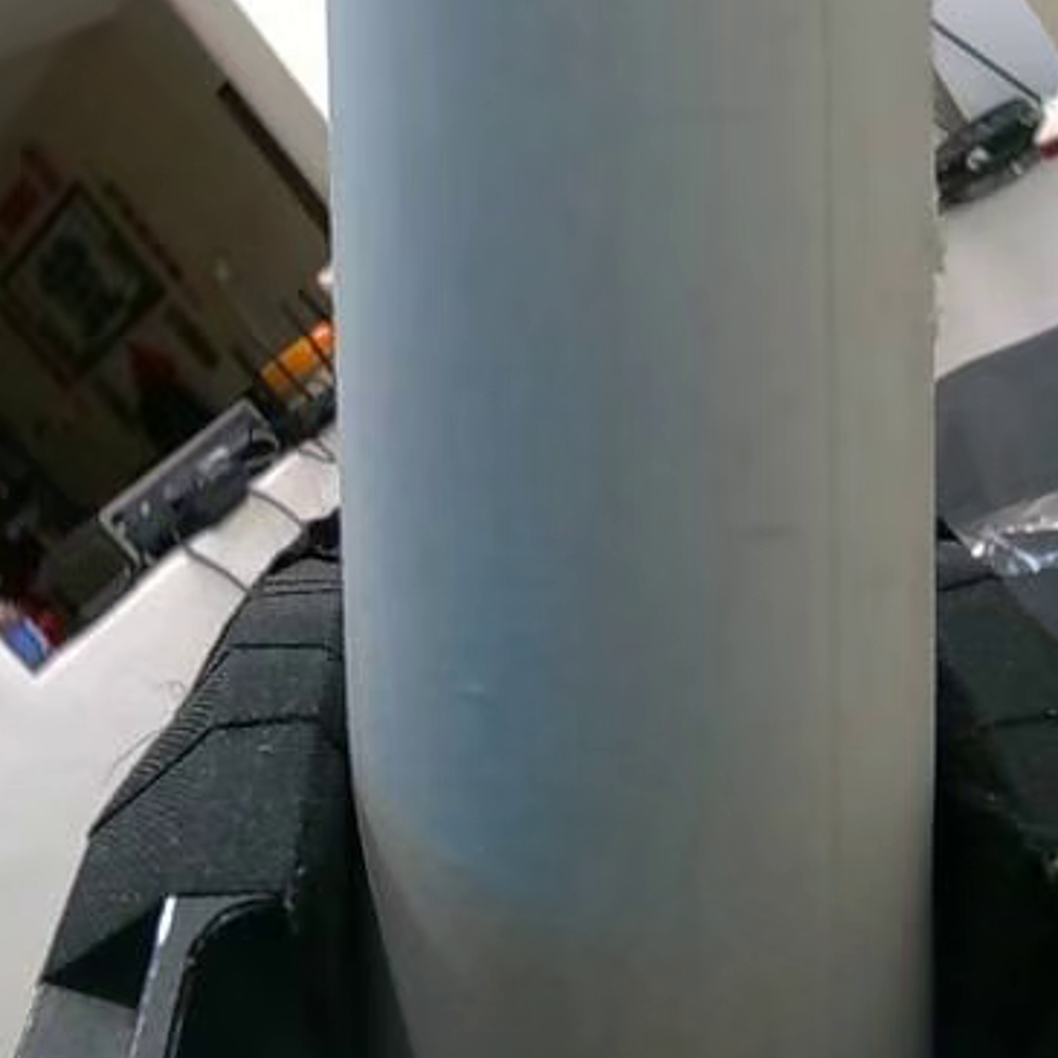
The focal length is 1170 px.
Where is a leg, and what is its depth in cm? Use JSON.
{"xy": [630, 505], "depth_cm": 5.7}
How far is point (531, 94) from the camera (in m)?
0.06
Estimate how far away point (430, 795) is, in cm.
6.1
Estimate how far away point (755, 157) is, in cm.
5.7
